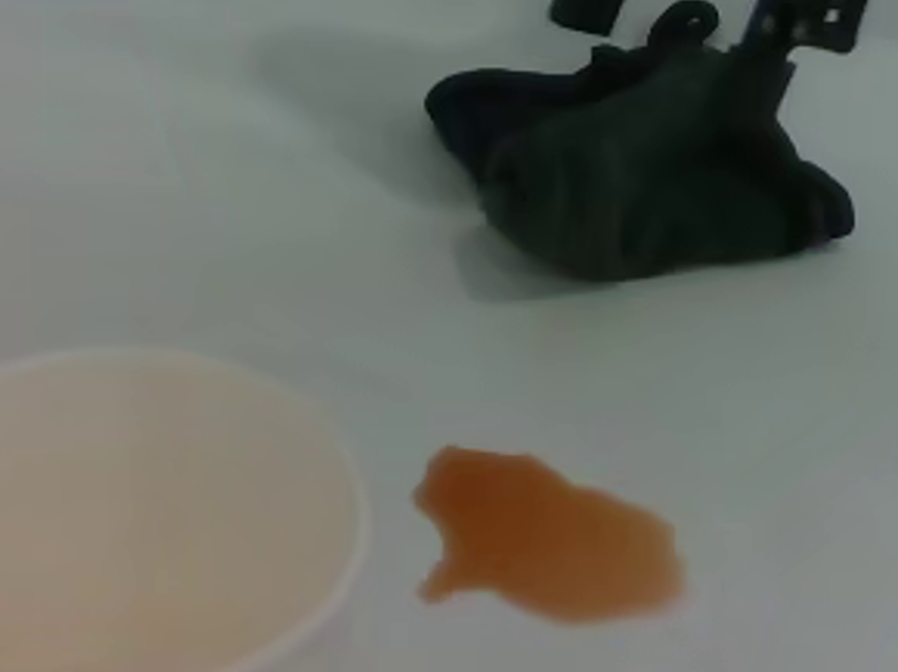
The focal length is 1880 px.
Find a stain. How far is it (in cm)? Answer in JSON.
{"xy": [552, 537], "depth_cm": 39.0}
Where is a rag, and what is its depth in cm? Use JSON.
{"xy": [645, 162], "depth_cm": 48.2}
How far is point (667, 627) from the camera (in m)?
0.370
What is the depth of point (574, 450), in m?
0.415
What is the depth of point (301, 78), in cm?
55.4
